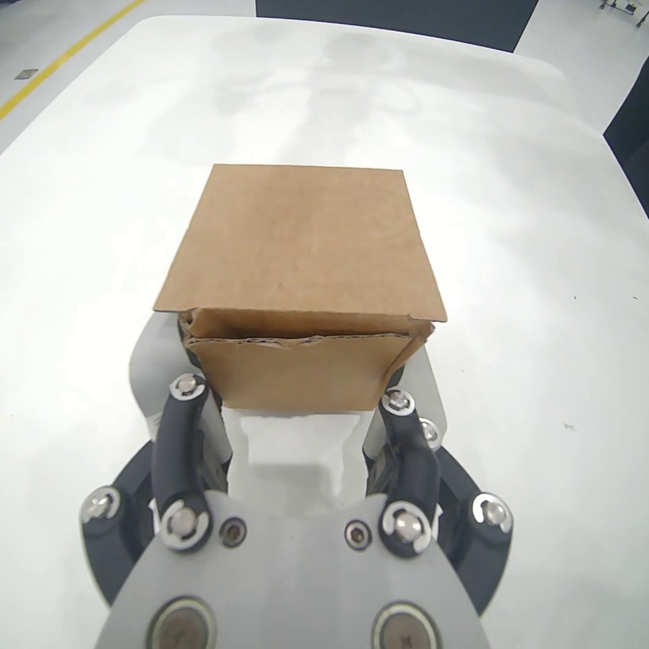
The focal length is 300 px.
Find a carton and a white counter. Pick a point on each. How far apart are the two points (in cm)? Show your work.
Carton: pixel (298, 246), depth ≈ 9.5 cm
White counter: pixel (35, 308), depth ≈ 18.2 cm
Gap across the image ≈ 16.9 cm
Depth gap = 18.2 - 9.5 = 8.7 cm
Total distance = √(gap across the image² + depth gap²) = √(16.9² + 8.7²) = 19.0 cm
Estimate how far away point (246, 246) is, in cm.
9.5
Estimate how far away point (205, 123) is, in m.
0.268
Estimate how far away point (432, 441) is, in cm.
8.0
